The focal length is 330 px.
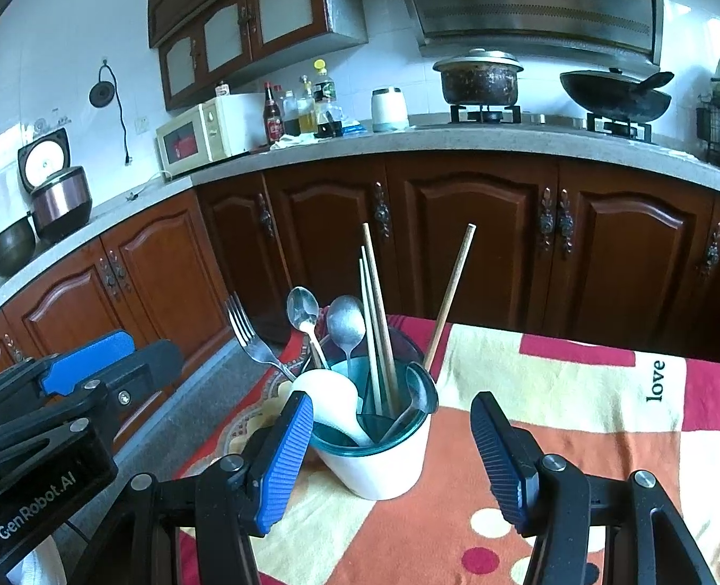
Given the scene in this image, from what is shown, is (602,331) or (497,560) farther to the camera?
(602,331)

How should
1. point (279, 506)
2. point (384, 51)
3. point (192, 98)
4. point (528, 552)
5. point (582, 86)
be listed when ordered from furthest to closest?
point (192, 98) > point (384, 51) > point (582, 86) > point (528, 552) > point (279, 506)

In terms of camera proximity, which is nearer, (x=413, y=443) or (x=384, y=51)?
(x=413, y=443)

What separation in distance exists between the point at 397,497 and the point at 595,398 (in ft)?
0.854

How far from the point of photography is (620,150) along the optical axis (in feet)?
1.477

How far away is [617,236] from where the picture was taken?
0.550 meters

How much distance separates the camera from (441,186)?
2.347ft

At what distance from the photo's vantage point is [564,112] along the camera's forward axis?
0.871 meters

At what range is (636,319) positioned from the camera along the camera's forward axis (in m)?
0.599

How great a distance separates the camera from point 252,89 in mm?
1386

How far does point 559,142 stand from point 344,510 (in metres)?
0.709

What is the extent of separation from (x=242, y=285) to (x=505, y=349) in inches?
43.86

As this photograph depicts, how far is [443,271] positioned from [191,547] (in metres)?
0.785

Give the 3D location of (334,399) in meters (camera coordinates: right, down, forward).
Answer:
(-0.021, 0.083, 0.246)

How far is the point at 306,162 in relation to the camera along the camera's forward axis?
0.845 metres

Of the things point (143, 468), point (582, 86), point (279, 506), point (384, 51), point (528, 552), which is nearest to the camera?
point (279, 506)

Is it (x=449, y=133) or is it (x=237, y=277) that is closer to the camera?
(x=449, y=133)

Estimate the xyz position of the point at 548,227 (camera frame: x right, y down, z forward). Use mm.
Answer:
(410, -150, 626)

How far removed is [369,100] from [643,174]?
107.4 cm

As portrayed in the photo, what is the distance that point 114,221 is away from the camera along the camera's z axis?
0.844 m

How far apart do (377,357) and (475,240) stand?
0.539 metres

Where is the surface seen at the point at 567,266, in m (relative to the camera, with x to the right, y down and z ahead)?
(0.478, -0.068, 0.649)

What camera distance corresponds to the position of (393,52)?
1.045m
